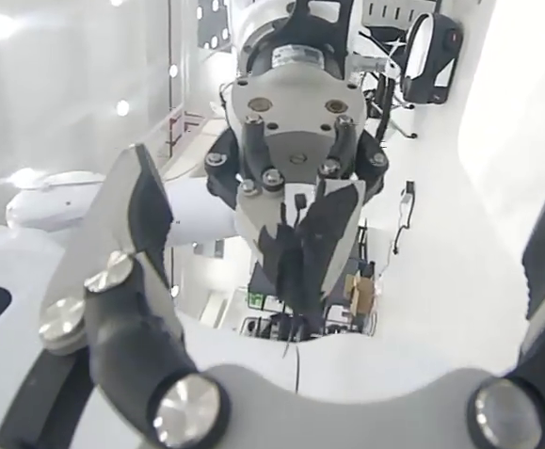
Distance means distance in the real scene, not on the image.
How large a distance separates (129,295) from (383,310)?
15.053ft

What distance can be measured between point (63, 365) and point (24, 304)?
1.261 ft

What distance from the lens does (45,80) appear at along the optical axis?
18.589 ft

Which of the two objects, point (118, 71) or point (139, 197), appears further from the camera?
point (118, 71)

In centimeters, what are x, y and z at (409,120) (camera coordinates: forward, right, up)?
(393.5, 138.1, 103.2)

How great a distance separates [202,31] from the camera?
24.431 feet

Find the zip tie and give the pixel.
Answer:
(291, 330)

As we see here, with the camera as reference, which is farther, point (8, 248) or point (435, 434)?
point (8, 248)

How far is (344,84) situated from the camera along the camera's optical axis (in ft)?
0.72

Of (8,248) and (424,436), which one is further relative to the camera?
(8,248)

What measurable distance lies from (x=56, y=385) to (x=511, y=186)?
49.6cm

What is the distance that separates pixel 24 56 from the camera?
17.380 feet

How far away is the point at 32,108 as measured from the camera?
5.63 metres

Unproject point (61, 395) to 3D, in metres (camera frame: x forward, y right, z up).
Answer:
(0.086, -0.033, -0.026)

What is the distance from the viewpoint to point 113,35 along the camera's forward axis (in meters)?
6.41

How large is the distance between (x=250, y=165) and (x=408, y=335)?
348.8cm

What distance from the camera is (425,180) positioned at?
10.917 ft

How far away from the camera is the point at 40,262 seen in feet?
1.53
